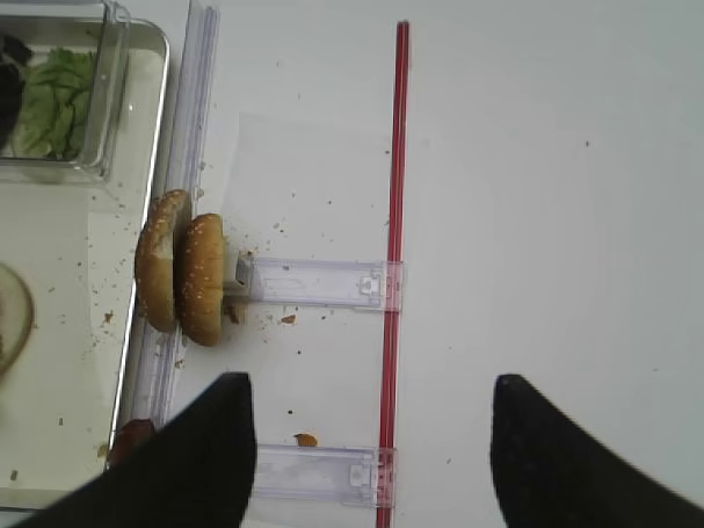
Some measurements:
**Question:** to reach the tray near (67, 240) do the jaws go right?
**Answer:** Nope.

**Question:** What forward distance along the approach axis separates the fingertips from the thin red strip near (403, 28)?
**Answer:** About 427 millimetres.

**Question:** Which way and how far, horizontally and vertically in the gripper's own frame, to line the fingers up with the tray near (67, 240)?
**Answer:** 231 millimetres left, 72 millimetres down.

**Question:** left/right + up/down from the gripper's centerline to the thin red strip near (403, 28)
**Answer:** 27 millimetres right, 80 millimetres up.

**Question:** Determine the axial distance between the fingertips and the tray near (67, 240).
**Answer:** About 313 millimetres.

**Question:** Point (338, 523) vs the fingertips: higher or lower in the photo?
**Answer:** Lower.

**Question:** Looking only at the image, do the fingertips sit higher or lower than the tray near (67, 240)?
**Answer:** Lower.

